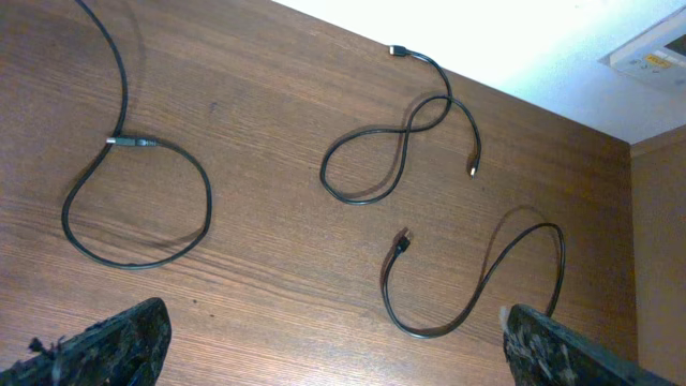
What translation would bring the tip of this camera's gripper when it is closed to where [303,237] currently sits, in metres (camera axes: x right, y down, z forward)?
(-0.047, 0.024, 0.361)

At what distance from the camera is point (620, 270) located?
59.0 centimetres

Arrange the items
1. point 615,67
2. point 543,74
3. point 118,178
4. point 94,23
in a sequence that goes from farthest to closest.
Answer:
point 543,74 → point 615,67 → point 94,23 → point 118,178

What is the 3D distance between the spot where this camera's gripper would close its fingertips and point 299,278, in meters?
0.358

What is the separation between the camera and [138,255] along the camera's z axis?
15.72 inches

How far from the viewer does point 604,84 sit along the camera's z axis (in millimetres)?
550

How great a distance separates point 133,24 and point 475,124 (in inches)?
20.82

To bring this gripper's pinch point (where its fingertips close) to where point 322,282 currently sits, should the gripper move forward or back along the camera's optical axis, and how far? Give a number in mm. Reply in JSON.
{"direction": "forward", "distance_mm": 353}

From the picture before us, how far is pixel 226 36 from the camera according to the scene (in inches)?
19.62

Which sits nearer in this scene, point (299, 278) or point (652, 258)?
point (299, 278)

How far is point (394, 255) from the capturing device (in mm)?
476

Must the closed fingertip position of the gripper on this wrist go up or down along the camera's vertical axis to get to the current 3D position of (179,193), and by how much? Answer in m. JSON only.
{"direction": "up", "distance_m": 0.033}

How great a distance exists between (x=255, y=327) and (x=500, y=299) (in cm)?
35.1

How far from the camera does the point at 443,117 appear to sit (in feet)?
1.849

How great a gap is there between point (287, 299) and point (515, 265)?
35.0 centimetres

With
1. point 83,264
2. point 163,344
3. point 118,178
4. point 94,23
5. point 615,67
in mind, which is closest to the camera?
point 163,344

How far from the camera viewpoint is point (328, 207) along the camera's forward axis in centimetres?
47.5

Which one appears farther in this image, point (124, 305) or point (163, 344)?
point (124, 305)

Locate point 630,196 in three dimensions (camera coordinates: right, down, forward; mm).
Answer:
(541, 8, 641)

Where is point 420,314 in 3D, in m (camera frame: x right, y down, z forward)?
(0.110, 0.166, 0.472)

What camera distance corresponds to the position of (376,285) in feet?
1.528

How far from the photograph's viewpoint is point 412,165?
527mm

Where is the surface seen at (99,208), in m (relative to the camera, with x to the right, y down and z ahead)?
(-0.279, 0.019, 0.400)

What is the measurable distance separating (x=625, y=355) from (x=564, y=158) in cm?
33.3

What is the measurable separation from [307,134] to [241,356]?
0.969 feet

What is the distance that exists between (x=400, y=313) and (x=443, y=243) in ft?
0.393

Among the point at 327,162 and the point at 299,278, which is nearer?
the point at 299,278
